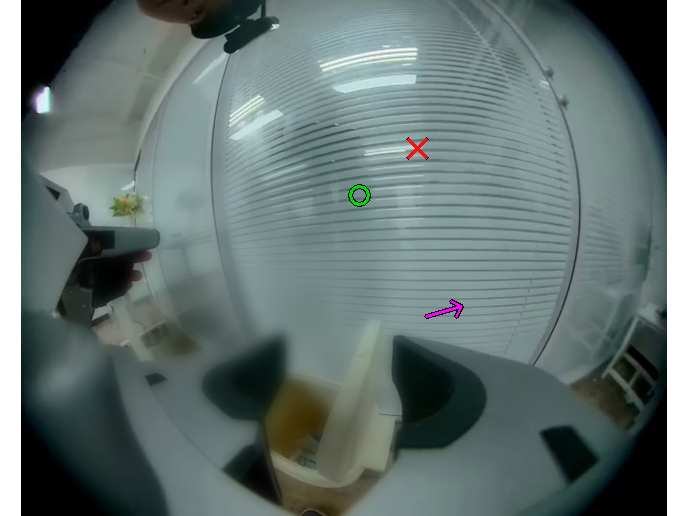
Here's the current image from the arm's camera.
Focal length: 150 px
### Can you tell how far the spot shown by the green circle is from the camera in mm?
285

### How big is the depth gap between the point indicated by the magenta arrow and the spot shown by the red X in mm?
55

